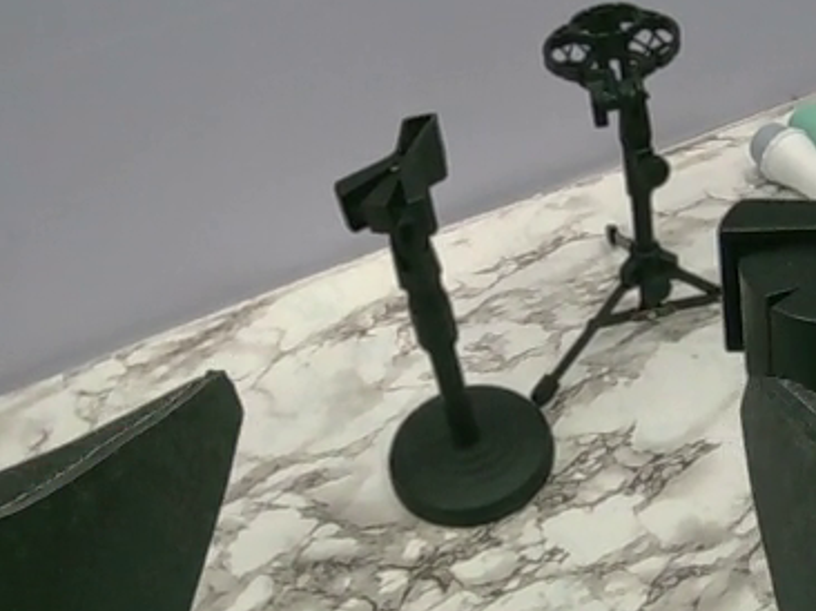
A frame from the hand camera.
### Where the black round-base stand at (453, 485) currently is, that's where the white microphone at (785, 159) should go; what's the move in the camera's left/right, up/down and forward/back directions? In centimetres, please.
left: 26, down: 23, back: 19

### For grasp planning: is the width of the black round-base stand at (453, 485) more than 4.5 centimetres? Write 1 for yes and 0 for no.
1

